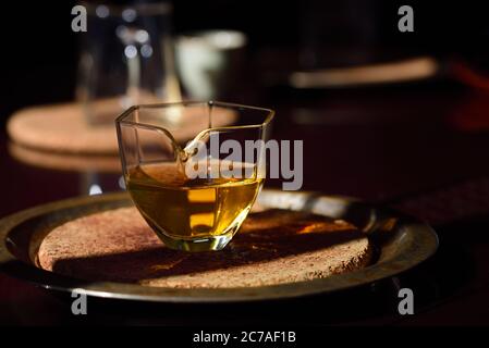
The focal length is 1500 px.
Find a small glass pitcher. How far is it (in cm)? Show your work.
Position in the image: (194, 169)
Opposite edges: (194, 102), (194, 250)
Apparent size = 250 − 102 = 148 px
True size ≈ 7.1 cm
Depth = focal length × true size / apparent size = 1500 × 7.1 / 148 = 72.0 cm
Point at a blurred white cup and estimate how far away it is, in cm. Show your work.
Position in the image: (209, 62)
Opposite edges: (186, 92), (232, 30)
Apparent size = √((232 − 186)² + (92 − 30)²) = 77 px
True size ≈ 6.9 cm
Depth = focal length × true size / apparent size = 1500 × 6.9 / 77 = 134.4 cm
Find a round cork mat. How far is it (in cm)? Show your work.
Position in the image: (221, 269)
Opposite edges: (38, 252), (371, 252)
Apparent size = 371 − 38 = 333 px
True size ≈ 15.7 cm
Depth = focal length × true size / apparent size = 1500 × 15.7 / 333 = 70.7 cm
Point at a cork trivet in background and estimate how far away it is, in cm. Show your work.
Position in the image: (87, 135)
Opposite edges: (9, 131), (235, 117)
Apparent size = √((235 − 9)² + (131 − 117)²) = 226 px
True size ≈ 17.1 cm
Depth = focal length × true size / apparent size = 1500 × 17.1 / 226 = 113.5 cm
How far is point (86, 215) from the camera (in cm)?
78.2
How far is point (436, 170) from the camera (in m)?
1.01
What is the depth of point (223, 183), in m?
0.71
